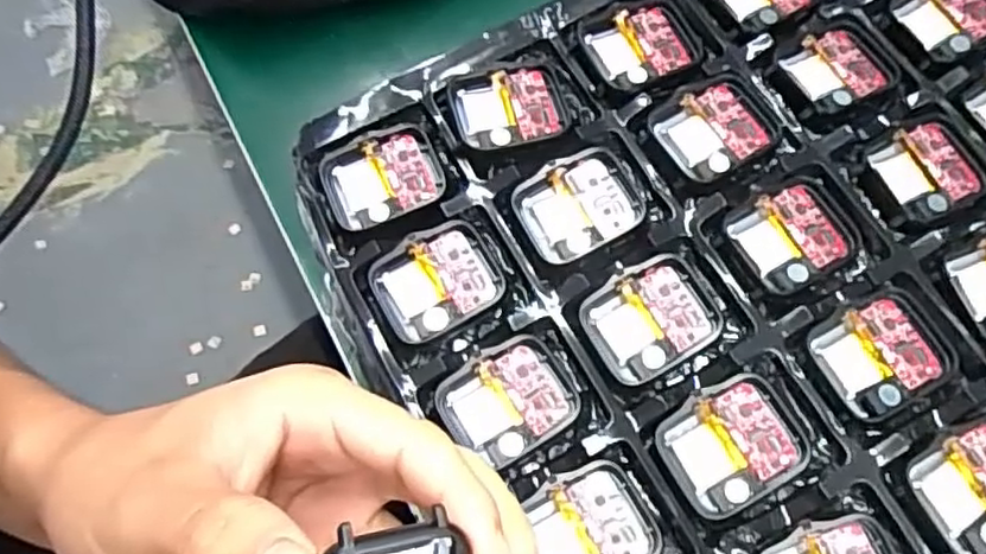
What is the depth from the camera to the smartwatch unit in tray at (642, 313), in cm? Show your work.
Edges: (597, 354), (697, 290)
Physical size parallel to the image plane ≈ 4.1 cm
Size in pixels = √((697 − 597)² + (354 − 290)²) = 119 px
Focal length ≈ 780 px
Depth = focal length × physical size / size in pixels = 780 × 4.1 / 119 = 26.9 cm
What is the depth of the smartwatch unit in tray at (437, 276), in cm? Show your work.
Edges: (383, 314), (488, 253)
Physical size parallel to the image plane ≈ 4.4 cm
Size in pixels = √((488 − 383)² + (314 − 253)²) = 121 px
Depth = focal length × physical size / size in pixels = 780 × 4.4 / 121 = 28.4 cm
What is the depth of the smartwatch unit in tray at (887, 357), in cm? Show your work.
Edges: (843, 309), (909, 404)
Physical size parallel to the image plane ≈ 3.8 cm
Size in pixels = √((909 − 843)² + (404 − 309)²) = 116 px
Depth = focal length × physical size / size in pixels = 780 × 3.8 / 116 = 25.6 cm
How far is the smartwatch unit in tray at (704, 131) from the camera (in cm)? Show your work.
Edges: (670, 158), (750, 100)
Physical size parallel to the image plane ≈ 3.7 cm
Size in pixels = √((750 − 670)² + (158 − 100)²) = 99 px
Depth = focal length × physical size / size in pixels = 780 × 3.7 / 99 = 29.2 cm
